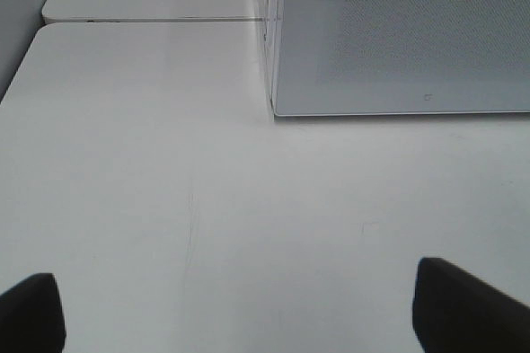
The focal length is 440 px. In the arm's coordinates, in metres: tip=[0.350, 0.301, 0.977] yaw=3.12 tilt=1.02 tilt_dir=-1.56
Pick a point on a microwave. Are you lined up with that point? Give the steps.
Microwave: at (404, 56)
Spot straight below the gripper: below the picture
Gap right in the picture: about 0.169 m
Gap up in the picture: about 0.353 m
Picture right, in the arm's axes = (cos(yaw), sin(yaw)) = (cos(3.12), sin(3.12)) = (-1.000, 0.022)
Picture up, in the arm's axes = (-sin(yaw), cos(yaw)) = (-0.022, -1.000)
Move = gap right * picture right + gap up * picture up = 0.169 * (-1.000, 0.022) + 0.353 * (-0.022, -1.000) = (-0.177, -0.349) m
New position = tip + move = (0.350, 0.301) + (-0.177, -0.349) = (0.173, -0.048) m
Length of the move = sqrt((-0.177)^2 + (-0.349)^2) = 0.391 m
Lined up (within 0.02 m)? 0.391 >= 0.02, so no
